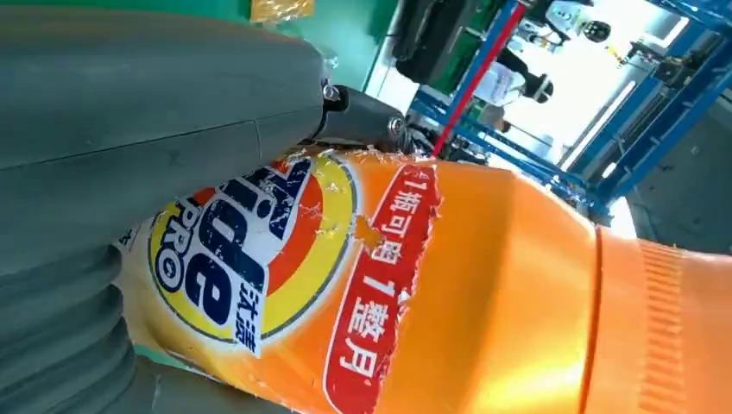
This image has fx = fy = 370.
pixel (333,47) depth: 59.1cm.
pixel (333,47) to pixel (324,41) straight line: 3.2cm.
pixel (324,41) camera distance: 56.0cm.
